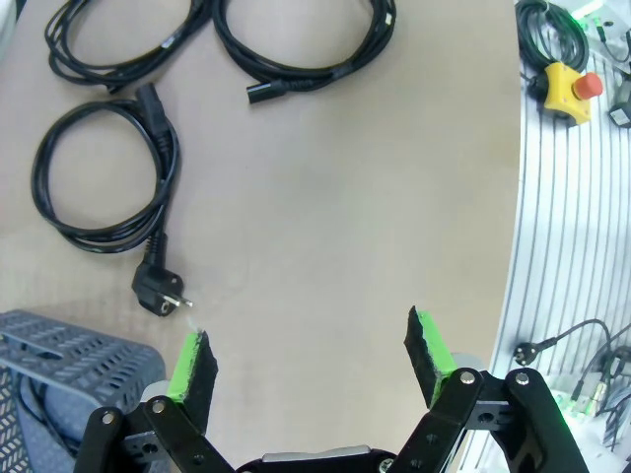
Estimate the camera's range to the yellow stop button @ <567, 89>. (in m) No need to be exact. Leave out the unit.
0.40
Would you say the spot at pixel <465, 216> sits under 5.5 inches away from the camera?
No.
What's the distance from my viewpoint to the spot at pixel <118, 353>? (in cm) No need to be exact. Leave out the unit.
25
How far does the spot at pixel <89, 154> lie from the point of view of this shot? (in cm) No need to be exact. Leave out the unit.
28
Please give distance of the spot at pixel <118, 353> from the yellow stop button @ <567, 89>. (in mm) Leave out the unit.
637
